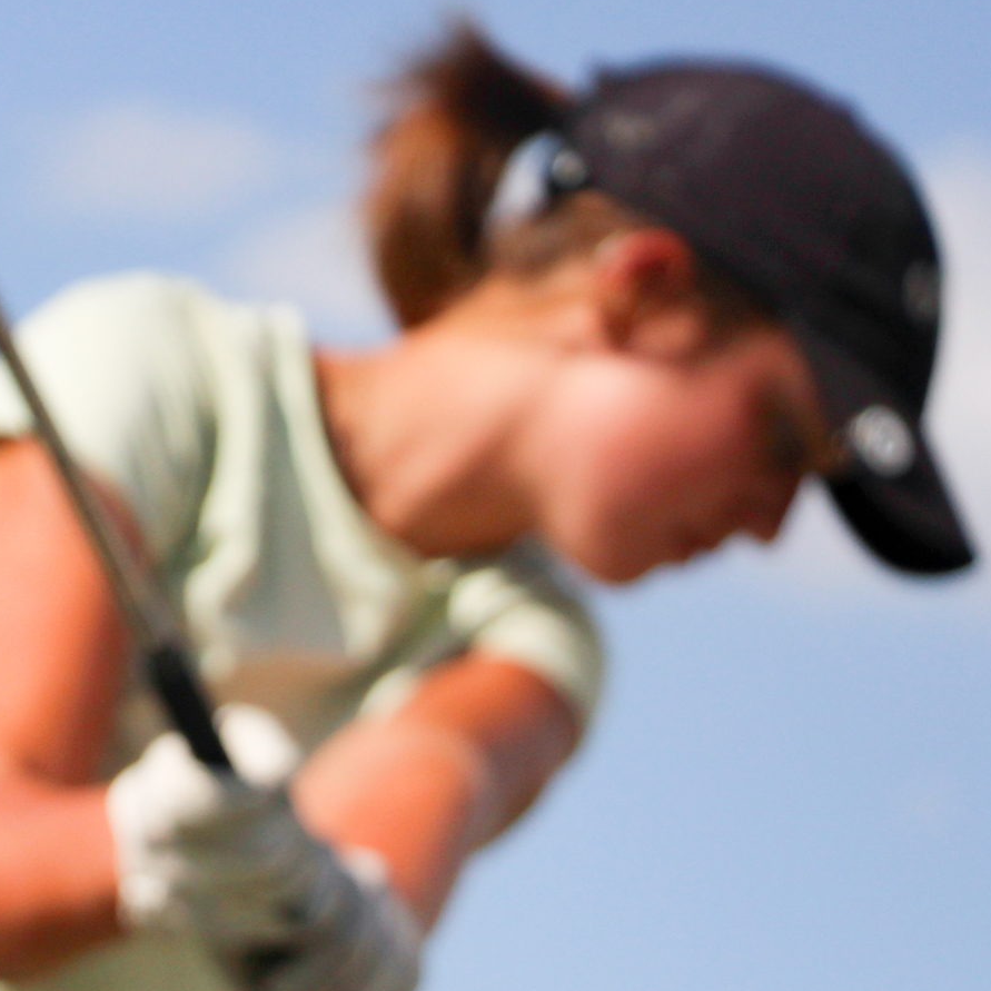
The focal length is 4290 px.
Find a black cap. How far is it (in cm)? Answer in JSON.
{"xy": [799, 261], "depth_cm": 198.5}
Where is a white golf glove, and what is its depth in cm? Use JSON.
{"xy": [263, 887], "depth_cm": 179.9}
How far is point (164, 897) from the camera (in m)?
1.782
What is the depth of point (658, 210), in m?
1.980
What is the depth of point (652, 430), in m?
1.929
